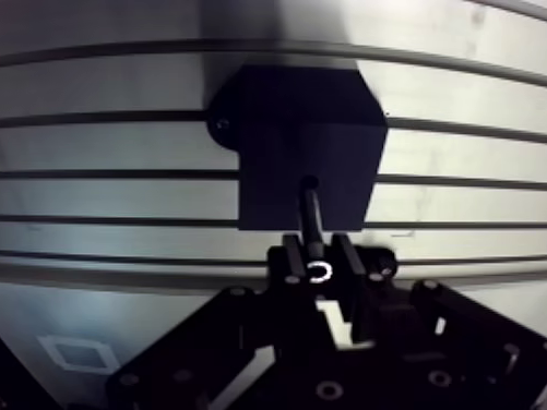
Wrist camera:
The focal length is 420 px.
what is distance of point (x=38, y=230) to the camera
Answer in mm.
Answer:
336
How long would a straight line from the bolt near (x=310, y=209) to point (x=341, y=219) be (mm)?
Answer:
48
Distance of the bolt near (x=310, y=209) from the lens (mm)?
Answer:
197
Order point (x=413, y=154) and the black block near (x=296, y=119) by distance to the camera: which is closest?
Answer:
black block near (x=296, y=119)
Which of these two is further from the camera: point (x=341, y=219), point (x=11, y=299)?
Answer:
point (x=11, y=299)
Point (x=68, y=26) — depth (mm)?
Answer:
219
